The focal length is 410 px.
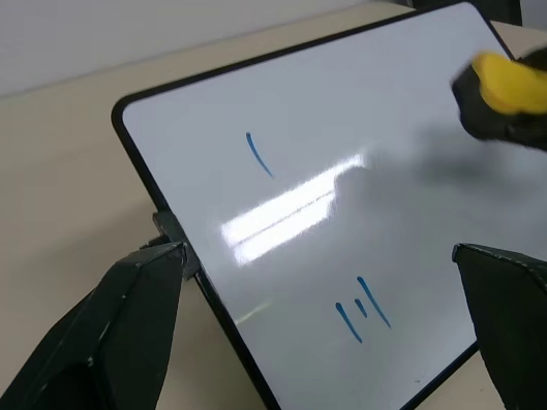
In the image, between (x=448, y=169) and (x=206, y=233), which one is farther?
(x=448, y=169)

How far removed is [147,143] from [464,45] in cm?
23.8

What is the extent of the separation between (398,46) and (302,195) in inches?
5.32

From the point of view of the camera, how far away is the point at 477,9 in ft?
1.035

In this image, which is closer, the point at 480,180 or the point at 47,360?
the point at 47,360

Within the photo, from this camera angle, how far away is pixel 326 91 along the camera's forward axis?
0.237m

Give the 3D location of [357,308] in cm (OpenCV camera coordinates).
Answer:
(4.1, 5.1, 19.9)

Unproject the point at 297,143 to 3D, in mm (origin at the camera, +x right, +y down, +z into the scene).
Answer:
(13, -33, 219)

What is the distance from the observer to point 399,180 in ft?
0.763

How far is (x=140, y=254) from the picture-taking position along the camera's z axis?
0.297ft

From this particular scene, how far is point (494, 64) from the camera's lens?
17.7cm

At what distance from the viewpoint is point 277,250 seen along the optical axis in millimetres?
196

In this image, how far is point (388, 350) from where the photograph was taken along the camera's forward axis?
19.6 centimetres

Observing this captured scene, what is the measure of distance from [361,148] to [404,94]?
0.056m

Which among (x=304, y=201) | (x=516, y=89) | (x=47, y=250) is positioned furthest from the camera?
(x=47, y=250)

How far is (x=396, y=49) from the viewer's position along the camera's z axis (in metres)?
0.268

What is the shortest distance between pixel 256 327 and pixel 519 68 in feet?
0.549

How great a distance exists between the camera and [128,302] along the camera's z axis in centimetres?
7.0

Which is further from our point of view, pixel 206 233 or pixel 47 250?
pixel 47 250

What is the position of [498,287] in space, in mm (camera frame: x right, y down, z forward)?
(47, 17, 83)

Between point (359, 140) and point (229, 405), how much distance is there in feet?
0.519

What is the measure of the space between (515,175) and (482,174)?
2.9 centimetres

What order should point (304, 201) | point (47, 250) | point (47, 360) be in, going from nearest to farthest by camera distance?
point (47, 360)
point (304, 201)
point (47, 250)
